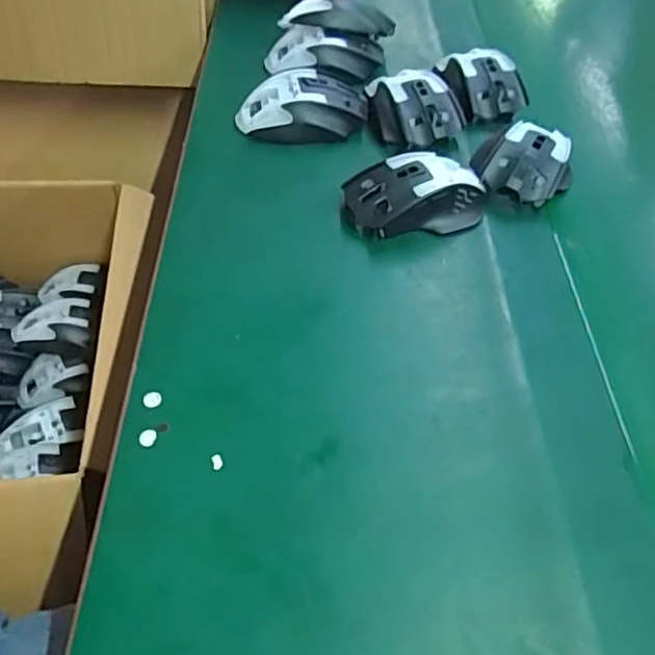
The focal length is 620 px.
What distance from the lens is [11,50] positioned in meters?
0.681

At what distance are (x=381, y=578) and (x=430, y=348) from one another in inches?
5.97

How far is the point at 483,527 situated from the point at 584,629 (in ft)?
0.211

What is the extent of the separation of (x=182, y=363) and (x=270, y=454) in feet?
0.288

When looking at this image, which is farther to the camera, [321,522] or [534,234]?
[534,234]

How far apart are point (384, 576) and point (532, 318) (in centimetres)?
20.6

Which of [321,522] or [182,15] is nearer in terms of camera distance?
[321,522]

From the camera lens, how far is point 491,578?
31.2cm

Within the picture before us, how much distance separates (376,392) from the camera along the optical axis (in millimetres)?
383

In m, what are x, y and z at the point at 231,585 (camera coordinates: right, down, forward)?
(-0.048, 0.129, 0.311)

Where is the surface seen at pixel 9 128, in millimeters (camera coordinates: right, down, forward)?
(-426, -267, 833)

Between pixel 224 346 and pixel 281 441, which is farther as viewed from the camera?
pixel 224 346

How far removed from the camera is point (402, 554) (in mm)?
319

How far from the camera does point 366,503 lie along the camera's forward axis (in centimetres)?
33.8

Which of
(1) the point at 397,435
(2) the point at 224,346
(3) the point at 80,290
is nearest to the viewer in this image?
(1) the point at 397,435

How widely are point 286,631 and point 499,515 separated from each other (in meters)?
0.127

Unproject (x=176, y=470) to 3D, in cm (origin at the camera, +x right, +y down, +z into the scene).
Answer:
(-8.5, 8.0, 34.8)

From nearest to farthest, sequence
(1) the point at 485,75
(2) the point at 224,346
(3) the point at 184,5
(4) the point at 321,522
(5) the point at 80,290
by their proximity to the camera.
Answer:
(4) the point at 321,522, (2) the point at 224,346, (1) the point at 485,75, (3) the point at 184,5, (5) the point at 80,290

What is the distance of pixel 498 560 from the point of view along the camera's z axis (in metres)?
0.319

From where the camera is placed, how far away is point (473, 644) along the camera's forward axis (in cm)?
29.3

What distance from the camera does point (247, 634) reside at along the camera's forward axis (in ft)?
0.974

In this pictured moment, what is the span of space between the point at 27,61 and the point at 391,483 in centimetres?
62.9

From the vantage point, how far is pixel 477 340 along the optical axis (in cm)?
41.0
